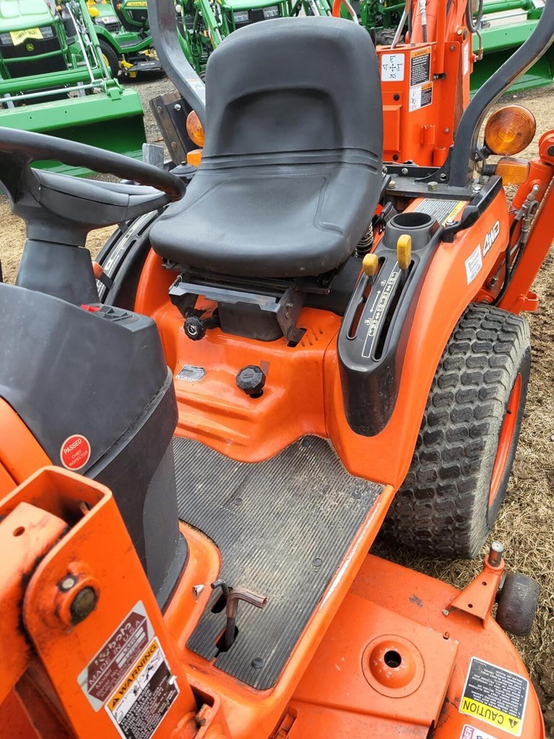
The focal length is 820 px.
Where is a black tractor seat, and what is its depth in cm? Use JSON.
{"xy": [283, 153], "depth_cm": 174.9}
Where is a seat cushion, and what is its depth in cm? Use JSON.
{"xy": [270, 219], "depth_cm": 161.6}
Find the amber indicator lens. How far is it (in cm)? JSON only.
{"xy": [510, 130], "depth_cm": 172.0}
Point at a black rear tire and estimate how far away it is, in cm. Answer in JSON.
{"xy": [465, 436], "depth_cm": 154.8}
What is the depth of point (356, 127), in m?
1.653
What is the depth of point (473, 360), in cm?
160.5
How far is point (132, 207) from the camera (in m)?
1.211
